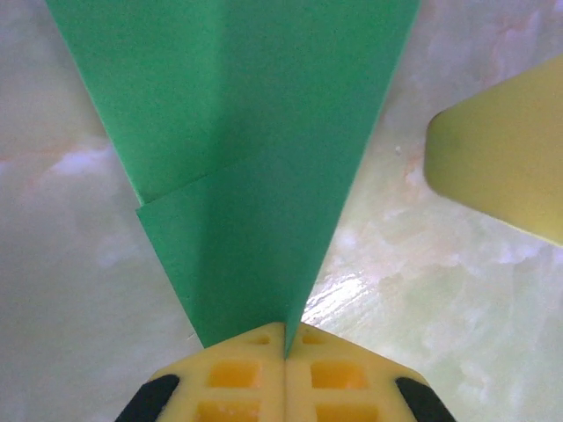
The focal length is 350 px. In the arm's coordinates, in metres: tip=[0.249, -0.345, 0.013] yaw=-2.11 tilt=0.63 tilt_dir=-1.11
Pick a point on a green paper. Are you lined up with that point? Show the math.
Green paper: pixel (239, 105)
Going straight down, the gripper lands at: (285, 318)
Error right in the image: about -0.014 m
Error up in the image: about 0.056 m
Image right, in the arm's axes = (cos(yaw), sin(yaw)) = (cos(-2.11), sin(-2.11)) = (-0.513, -0.858)
Image up, in the arm's axes = (-sin(yaw), cos(yaw)) = (0.858, -0.513)
Move = error right * image right + error up * image up = -0.014 * (-0.513, -0.858) + 0.056 * (0.858, -0.513) = (0.055, -0.017) m
Goal = tip + move = (0.249, -0.345) + (0.055, -0.017) = (0.304, -0.362) m
Distance to move = sqrt(0.055^2 + (-0.017)^2) = 0.058 m
Lined up (within 0.02 m)? 0.058 >= 0.02, so no
